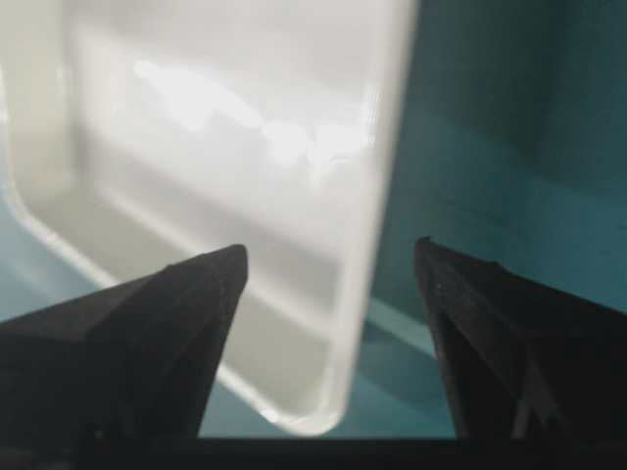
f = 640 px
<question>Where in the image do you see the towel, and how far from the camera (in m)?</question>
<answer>This photo doesn't show any towel.</answer>
